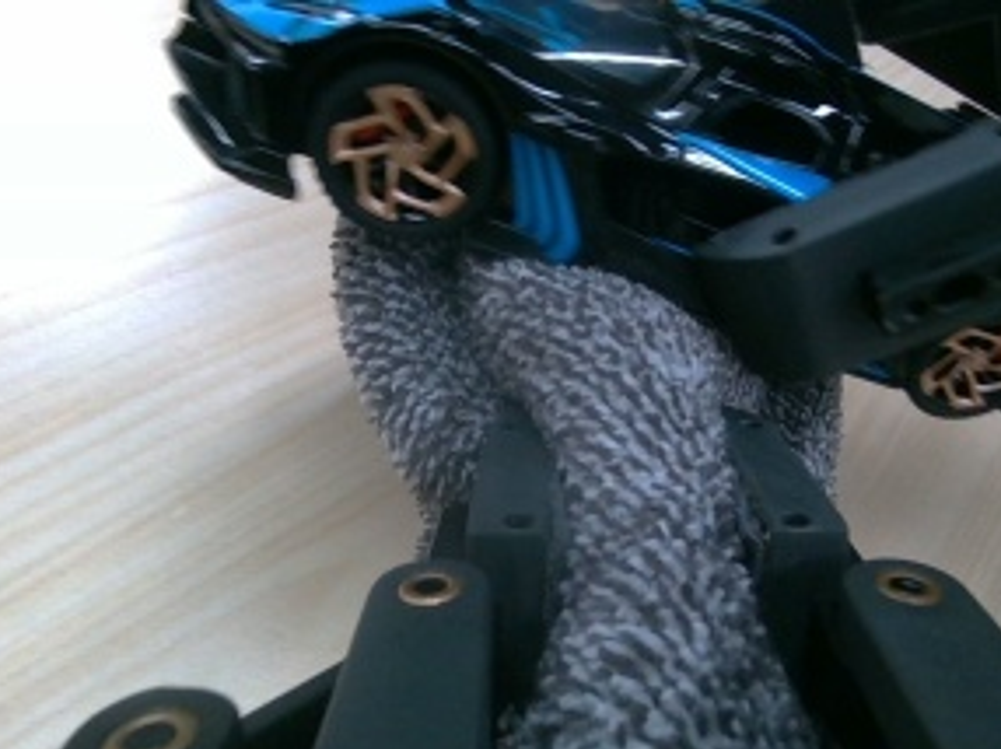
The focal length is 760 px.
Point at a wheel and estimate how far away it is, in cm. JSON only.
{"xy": [400, 134], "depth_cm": 9.0}
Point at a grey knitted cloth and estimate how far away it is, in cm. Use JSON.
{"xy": [659, 743], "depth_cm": 5.4}
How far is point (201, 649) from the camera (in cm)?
13.3
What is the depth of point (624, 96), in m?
0.093
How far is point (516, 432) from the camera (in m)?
0.086
